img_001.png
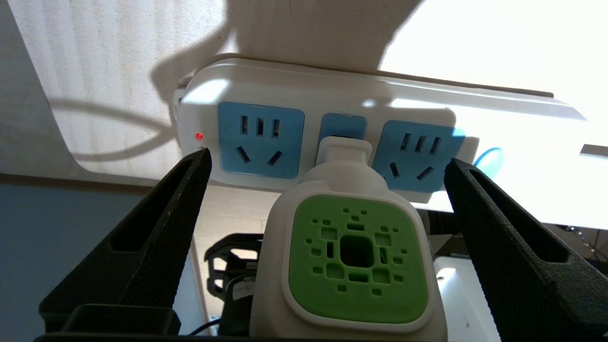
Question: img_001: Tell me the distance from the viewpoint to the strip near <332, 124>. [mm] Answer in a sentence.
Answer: Its depth is about 123 mm.

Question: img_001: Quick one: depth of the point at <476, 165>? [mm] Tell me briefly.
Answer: 134 mm, roughly.

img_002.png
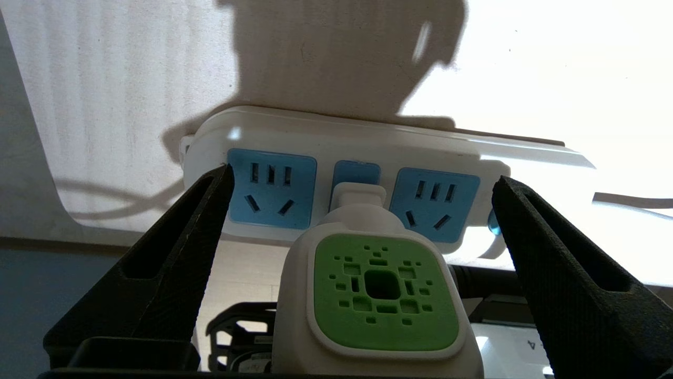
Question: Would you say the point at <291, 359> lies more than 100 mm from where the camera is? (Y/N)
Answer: N

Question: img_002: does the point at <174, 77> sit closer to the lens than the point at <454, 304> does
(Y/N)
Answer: N

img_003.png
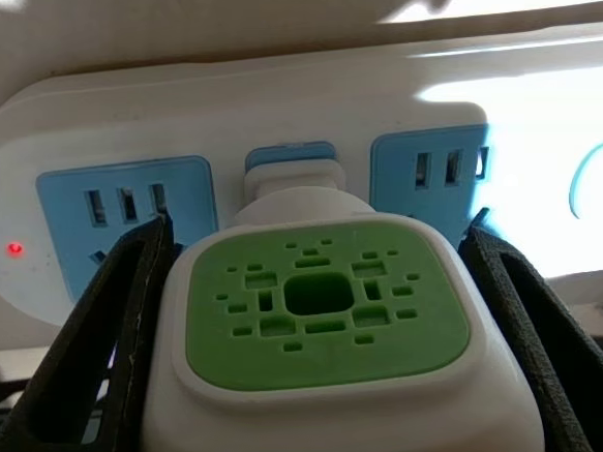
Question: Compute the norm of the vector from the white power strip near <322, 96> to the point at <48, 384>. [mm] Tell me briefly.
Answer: 86 mm

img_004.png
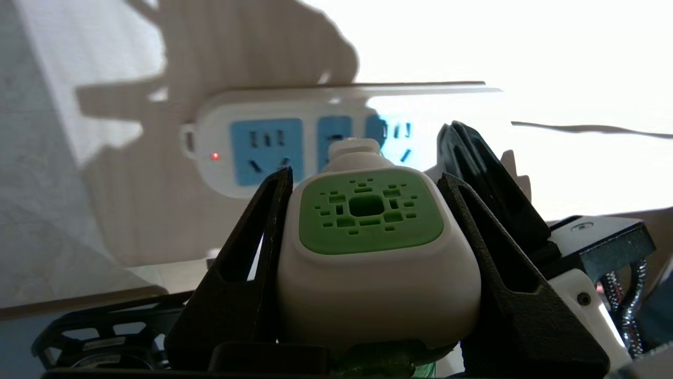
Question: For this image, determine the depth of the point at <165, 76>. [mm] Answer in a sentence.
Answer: It's about 175 mm away.

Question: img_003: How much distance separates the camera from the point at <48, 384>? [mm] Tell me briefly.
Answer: 83 mm, roughly.

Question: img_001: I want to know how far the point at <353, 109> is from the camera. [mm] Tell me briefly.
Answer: 120 mm or so.

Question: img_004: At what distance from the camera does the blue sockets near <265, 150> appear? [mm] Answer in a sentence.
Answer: That's 200 mm.

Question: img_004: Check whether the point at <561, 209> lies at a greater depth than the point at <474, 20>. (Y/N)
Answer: Y

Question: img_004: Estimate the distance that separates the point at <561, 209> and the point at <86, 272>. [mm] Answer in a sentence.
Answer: They're about 1358 mm apart.

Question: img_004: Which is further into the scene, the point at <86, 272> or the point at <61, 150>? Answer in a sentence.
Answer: That would be the point at <86, 272>.

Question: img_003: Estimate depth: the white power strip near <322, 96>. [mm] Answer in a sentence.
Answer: It's 145 mm away.

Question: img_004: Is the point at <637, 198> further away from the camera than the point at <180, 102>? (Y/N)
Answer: Y

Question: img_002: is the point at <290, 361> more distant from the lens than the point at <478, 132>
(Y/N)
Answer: N

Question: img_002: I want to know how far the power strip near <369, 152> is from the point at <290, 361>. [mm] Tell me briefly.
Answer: Close to 80 mm.

